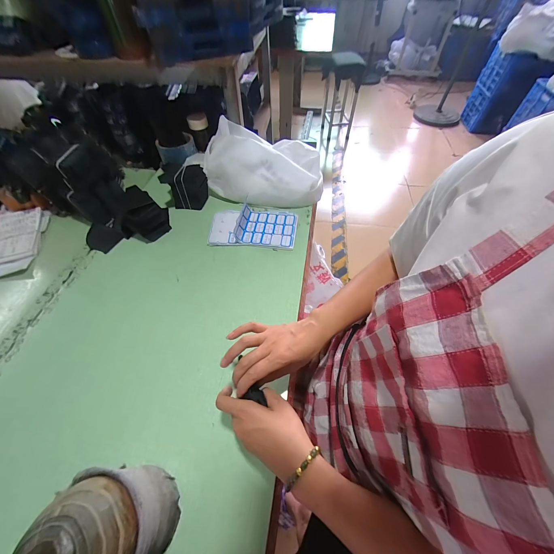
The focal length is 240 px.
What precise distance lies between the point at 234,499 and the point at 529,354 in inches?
14.69

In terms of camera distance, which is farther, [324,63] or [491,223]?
[324,63]

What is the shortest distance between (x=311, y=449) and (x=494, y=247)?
262mm

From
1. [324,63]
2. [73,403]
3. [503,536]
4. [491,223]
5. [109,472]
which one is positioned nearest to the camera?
[503,536]

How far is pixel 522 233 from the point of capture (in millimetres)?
172

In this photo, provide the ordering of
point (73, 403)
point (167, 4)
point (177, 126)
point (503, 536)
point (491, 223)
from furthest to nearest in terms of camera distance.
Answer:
point (177, 126), point (167, 4), point (73, 403), point (491, 223), point (503, 536)

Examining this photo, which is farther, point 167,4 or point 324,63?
point 324,63

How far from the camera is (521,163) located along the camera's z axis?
0.18 m

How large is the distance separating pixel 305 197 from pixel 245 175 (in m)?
0.17

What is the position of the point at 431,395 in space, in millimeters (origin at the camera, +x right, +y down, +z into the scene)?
(131, 100, 205)

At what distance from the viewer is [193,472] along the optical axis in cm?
34.4

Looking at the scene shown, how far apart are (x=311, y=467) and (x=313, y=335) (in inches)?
6.00

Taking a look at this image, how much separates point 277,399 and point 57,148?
0.80 meters

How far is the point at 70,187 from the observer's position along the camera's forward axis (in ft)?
1.85

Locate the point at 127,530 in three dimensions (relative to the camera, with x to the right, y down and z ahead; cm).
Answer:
(-13.7, 23.2, 22.1)

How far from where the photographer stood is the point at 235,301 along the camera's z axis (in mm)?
498

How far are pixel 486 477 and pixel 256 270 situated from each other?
45.8 cm

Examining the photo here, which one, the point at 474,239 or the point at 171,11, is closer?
the point at 474,239

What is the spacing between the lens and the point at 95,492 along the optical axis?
0.23 metres

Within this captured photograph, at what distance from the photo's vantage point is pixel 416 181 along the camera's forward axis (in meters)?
1.99

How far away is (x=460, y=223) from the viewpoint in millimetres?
211

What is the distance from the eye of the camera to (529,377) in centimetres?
15.2

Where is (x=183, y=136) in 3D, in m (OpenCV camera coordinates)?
(-0.284, -0.428, 0.732)
